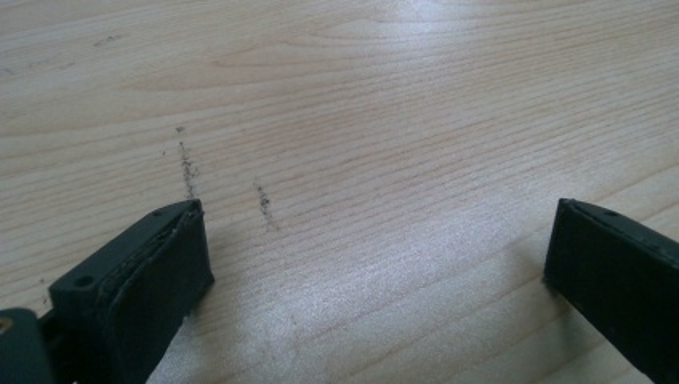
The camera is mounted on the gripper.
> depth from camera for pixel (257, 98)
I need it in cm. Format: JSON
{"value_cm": 12.6}
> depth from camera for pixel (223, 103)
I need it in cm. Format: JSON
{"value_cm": 12.5}
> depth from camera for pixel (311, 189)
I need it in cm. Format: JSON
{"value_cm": 10.9}
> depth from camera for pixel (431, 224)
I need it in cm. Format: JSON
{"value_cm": 10.3}
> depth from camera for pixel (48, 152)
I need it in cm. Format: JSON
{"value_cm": 11.6}
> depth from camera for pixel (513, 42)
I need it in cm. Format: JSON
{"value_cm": 13.7}
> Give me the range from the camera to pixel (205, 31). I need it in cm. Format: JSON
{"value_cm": 14.2}
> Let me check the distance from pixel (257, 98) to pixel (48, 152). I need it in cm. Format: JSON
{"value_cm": 7.2}
